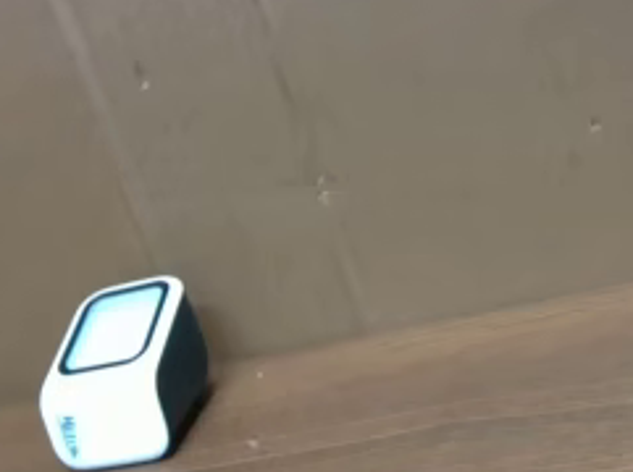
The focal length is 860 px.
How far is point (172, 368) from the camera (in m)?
0.580
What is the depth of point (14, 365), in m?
0.749
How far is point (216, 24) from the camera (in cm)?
57.9
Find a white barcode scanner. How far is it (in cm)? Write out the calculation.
Position in the image: (122, 394)
Opposite edges: (39, 391), (207, 358)
Apparent size = √((207 - 39)² + (391 - 358)²) = 171 px
Actual size ≈ 11.8 cm
Depth = focal length × actual size / apparent size = 860 × 11.8 / 171 = 59.3 cm
